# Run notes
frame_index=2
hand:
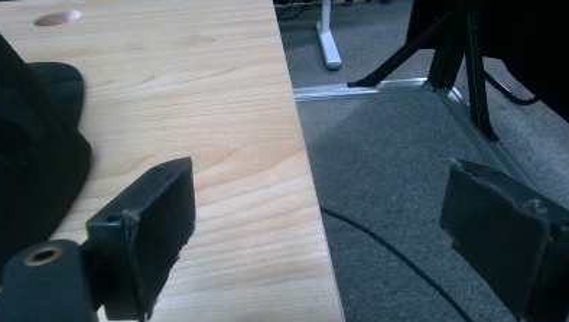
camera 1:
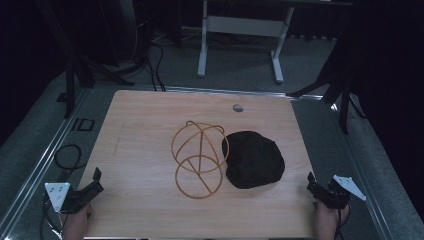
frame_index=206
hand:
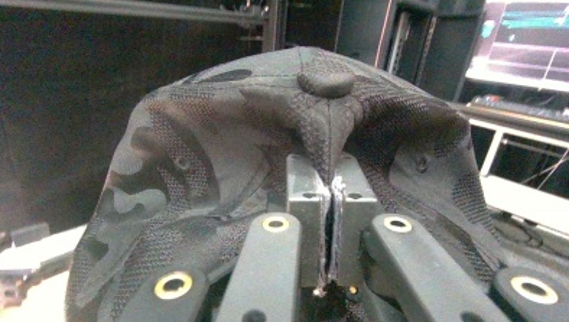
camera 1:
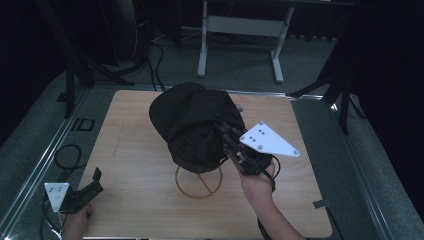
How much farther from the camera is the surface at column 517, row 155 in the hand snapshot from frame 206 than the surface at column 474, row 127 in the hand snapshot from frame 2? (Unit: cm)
56.5
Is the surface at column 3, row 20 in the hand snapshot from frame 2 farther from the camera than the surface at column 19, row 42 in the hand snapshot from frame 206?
no
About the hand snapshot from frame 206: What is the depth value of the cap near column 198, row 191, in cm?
12.1
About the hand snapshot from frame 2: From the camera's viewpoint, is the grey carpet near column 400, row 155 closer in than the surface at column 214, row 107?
no
